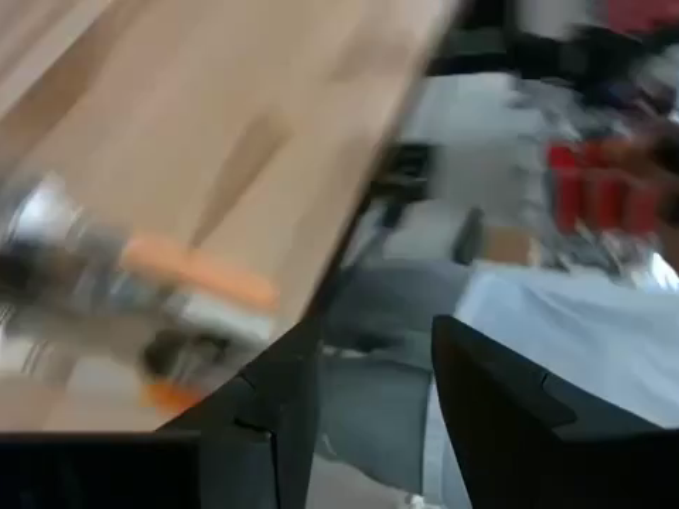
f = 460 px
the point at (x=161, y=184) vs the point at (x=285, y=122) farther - the point at (x=285, y=122)
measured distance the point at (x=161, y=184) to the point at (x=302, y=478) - 19.2 cm
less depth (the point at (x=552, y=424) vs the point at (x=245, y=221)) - the point at (x=552, y=424)
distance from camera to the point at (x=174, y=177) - 24.0 cm
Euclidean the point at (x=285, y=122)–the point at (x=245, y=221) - 7.5 cm
